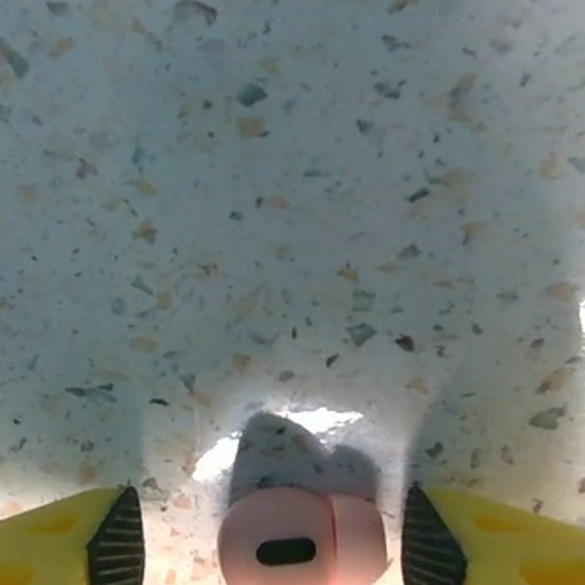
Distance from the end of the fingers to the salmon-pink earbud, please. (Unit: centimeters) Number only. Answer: 0.9
